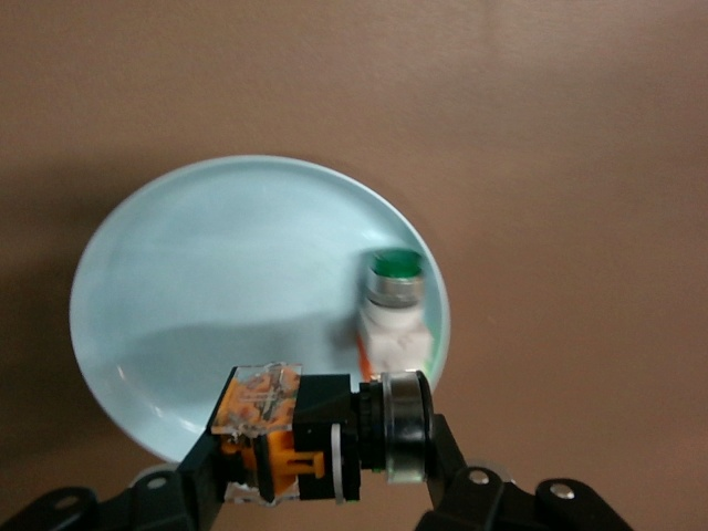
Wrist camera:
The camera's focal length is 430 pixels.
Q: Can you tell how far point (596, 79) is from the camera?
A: approximately 20.5cm
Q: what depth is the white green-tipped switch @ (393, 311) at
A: approximately 20.6cm
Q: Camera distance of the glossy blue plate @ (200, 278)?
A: approximately 21.7cm
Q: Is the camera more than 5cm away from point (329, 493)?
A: yes
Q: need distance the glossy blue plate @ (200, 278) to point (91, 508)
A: approximately 12.7cm
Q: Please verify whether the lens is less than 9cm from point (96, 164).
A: no
